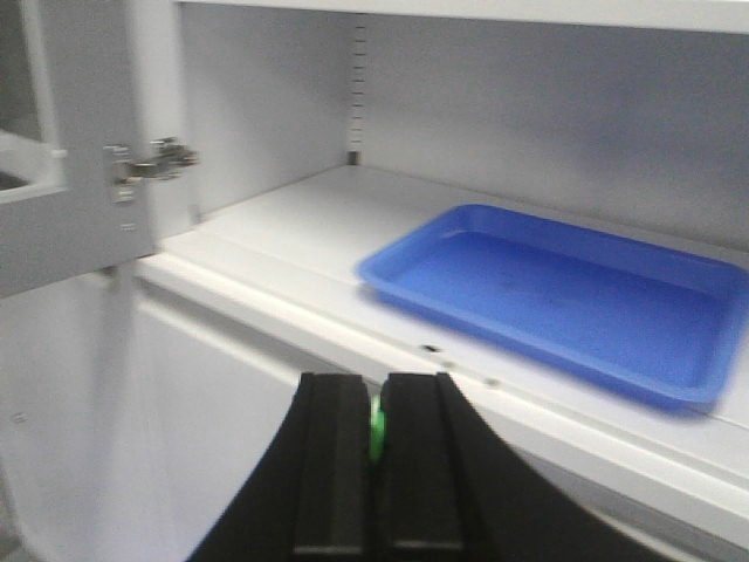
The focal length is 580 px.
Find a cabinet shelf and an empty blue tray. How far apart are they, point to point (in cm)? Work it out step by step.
Cabinet shelf: at (281, 221), depth: about 75.7 cm
Empty blue tray: at (561, 293), depth: about 58.8 cm
Difference in the image plane: about 32.2 cm
Depth difference = 75.7 - 58.8 = 16.9 cm
Distance = sqrt(difference in the image plane^2 + depth difference^2) = sqrt(32.2^2 + 16.9^2) = 36.4 cm
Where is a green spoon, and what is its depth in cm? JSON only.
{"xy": [377, 430], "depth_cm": 9.9}
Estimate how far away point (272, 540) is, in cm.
7.0
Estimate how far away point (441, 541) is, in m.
0.074
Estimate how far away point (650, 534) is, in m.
0.399
